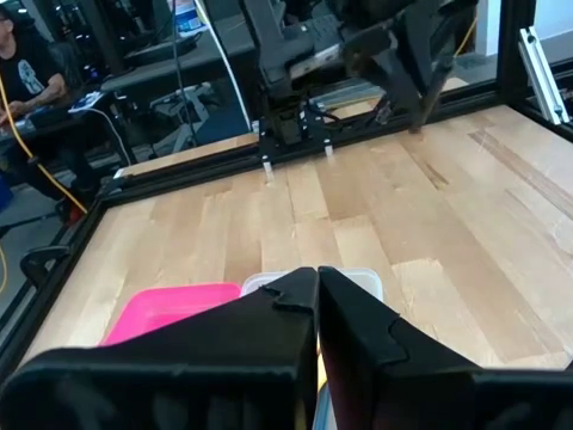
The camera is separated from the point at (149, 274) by 50.5 centimeters.
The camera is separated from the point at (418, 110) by 31.9 centimeters.
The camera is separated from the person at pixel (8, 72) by 183.2 centimeters.
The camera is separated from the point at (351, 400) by 7.1 centimeters.
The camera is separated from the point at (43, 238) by 259.4 centimeters.
